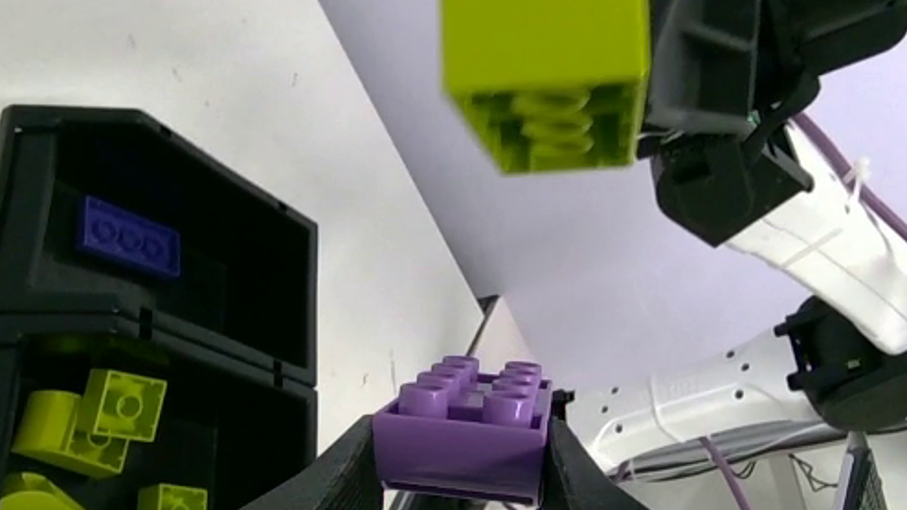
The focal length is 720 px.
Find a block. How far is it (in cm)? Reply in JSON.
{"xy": [544, 35], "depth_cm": 10.6}
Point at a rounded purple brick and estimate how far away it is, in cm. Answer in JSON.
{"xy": [507, 408], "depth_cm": 14.1}
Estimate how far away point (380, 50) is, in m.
0.77
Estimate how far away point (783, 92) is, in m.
0.32
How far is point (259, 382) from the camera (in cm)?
40.3
